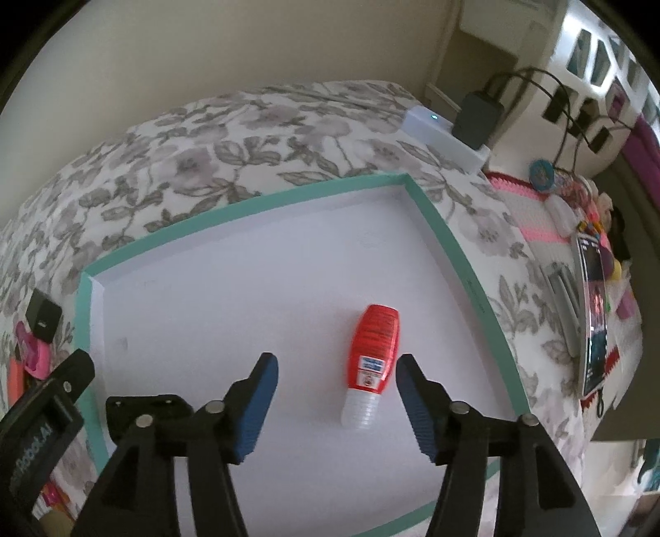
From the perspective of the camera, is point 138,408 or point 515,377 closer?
point 138,408

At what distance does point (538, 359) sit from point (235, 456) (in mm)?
242

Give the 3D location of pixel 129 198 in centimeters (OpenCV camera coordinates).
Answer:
(-22.6, -10.1, 19.8)

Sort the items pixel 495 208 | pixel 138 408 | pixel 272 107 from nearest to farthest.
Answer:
pixel 138 408 < pixel 495 208 < pixel 272 107

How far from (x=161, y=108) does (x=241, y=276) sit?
1.334ft

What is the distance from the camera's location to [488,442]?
5.6 centimetres

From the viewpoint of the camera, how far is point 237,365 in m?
0.150

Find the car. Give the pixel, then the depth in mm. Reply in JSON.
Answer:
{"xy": [143, 408], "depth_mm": 107}

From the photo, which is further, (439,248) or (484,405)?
(439,248)

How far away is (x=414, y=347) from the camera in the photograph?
0.539 ft

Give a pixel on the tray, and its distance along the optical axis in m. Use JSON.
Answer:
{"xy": [453, 247], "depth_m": 0.172}

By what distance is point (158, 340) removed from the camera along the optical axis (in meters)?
0.149

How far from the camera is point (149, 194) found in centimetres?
20.1

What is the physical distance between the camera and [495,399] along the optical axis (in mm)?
149

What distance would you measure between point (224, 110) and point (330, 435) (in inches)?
15.78

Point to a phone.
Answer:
[593,318]

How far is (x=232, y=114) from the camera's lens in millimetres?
265

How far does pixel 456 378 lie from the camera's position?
0.157 meters

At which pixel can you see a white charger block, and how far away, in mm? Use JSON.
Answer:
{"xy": [445, 137], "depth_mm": 244}

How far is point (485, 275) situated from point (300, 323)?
163mm

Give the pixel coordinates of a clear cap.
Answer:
[360, 409]

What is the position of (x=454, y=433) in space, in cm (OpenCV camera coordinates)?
(3.9, 4.6, 6.6)
